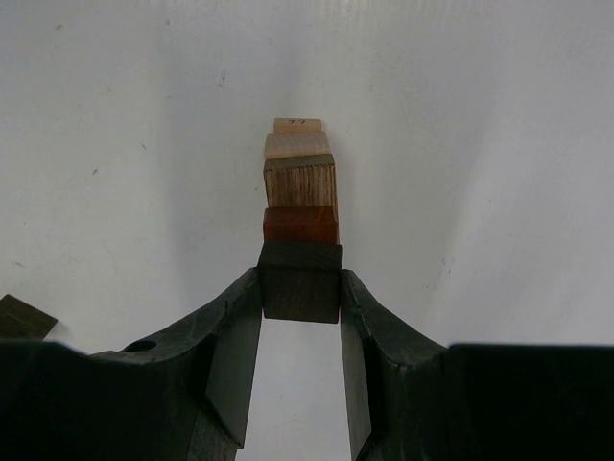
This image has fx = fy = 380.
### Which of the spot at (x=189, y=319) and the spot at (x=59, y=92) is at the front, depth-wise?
The spot at (x=189, y=319).

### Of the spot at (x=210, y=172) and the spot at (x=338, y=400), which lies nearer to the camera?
The spot at (x=210, y=172).

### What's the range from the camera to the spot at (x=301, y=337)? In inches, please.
11.1 inches.

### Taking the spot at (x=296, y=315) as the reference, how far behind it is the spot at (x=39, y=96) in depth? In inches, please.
1.6 inches.

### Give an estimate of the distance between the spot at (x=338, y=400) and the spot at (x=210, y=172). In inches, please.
8.7 inches.

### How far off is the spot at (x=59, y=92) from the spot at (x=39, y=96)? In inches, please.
0.4 inches.

